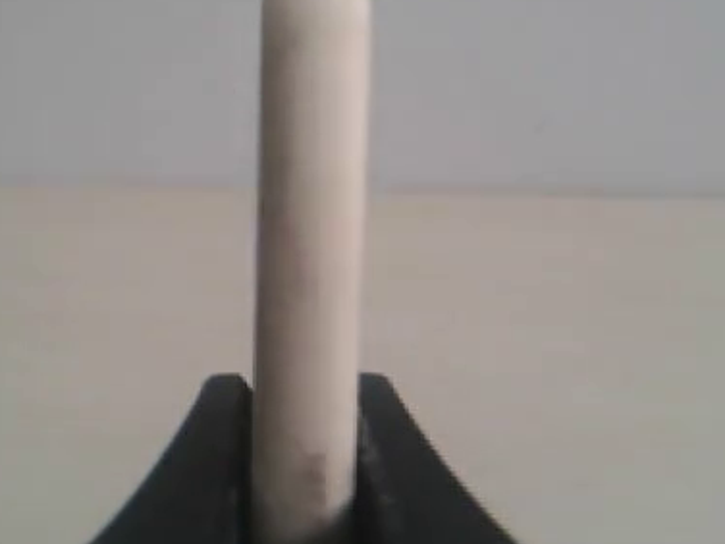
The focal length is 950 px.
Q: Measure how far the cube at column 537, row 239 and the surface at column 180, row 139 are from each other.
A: Not visible.
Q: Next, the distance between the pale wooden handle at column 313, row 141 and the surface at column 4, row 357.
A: 0.371 metres.
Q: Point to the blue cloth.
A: No blue cloth in view.
